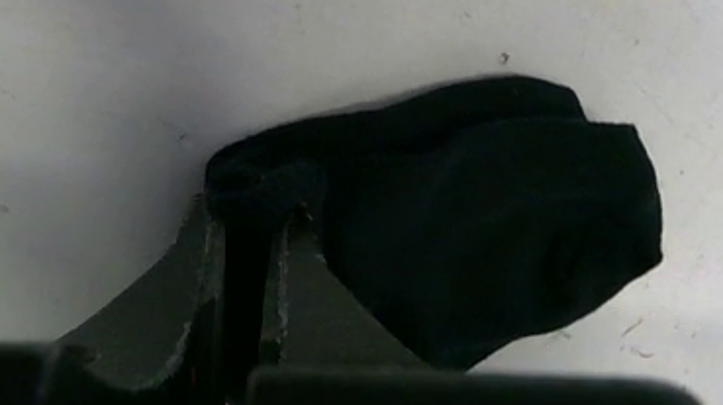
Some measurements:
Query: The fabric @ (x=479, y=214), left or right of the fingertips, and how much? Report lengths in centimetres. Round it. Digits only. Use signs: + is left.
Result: -5
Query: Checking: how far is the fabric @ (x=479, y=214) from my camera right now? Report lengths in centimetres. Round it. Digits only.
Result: 18
